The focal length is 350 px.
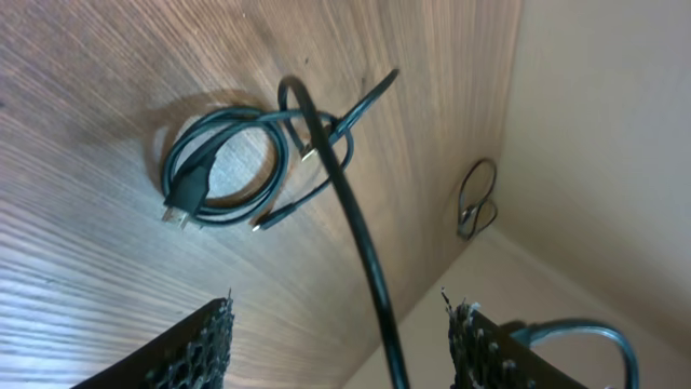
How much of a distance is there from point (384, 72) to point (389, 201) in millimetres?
205

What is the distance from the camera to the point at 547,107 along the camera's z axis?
21.53 inches

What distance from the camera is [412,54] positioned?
0.355 m

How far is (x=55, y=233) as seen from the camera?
0.703 feet

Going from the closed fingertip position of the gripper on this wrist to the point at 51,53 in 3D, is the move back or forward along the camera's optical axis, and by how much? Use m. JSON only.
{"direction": "forward", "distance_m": 0.072}

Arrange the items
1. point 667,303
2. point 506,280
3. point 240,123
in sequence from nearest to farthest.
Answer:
point 240,123, point 667,303, point 506,280

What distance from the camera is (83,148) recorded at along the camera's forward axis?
199 millimetres

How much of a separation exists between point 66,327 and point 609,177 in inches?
27.95

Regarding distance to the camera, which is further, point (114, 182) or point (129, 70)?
point (114, 182)

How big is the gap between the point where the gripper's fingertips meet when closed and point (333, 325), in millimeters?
561

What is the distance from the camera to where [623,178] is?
538 millimetres

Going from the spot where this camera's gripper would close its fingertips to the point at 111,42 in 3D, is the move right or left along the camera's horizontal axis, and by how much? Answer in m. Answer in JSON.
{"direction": "left", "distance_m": 0.122}

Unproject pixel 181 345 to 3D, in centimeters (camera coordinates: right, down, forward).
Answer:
(-3.2, 2.9, 6.7)

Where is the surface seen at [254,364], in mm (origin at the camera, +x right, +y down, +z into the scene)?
(-132, 242, 499)

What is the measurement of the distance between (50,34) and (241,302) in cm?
29.9

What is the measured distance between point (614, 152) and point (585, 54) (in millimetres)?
168

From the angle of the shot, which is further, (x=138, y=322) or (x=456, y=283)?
(x=456, y=283)

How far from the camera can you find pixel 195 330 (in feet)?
0.241

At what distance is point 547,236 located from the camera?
806 millimetres

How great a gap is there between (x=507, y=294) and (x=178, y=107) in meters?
0.919

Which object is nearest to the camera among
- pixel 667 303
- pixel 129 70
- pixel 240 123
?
pixel 129 70

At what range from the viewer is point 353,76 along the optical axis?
1.033 feet

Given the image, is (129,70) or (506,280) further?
(506,280)

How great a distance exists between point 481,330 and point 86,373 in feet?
1.154

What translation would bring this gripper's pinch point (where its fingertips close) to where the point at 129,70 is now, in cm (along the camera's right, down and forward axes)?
(-12.0, -10.3, 9.8)

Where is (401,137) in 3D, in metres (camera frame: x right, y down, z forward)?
(0.067, -0.070, 0.427)

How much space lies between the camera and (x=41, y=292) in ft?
0.749
